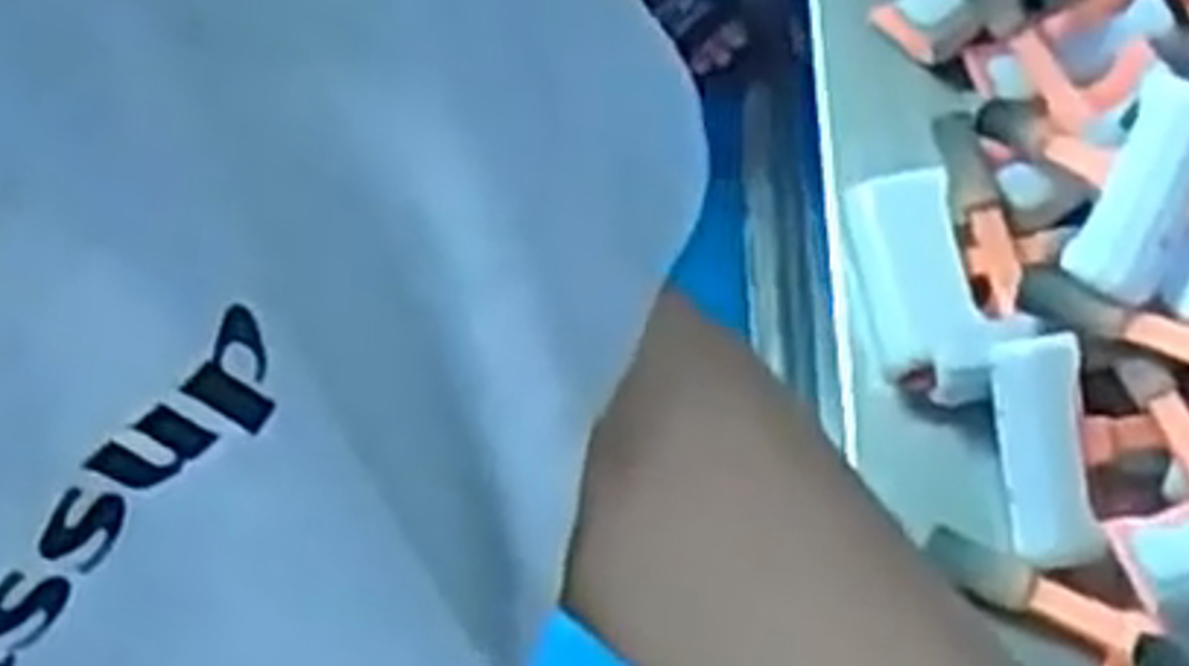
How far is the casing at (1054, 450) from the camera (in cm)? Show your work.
Edges: (1030, 336), (1059, 568)
Physical size ≈ 7.9 cm
Size in pixels = √((1059 - 1030)² + (568 - 336)²) = 234 px
Focal length ≈ 1930 px
Depth = focal length × physical size / size in pixels = 1930 × 7.9 / 234 = 65.2 cm
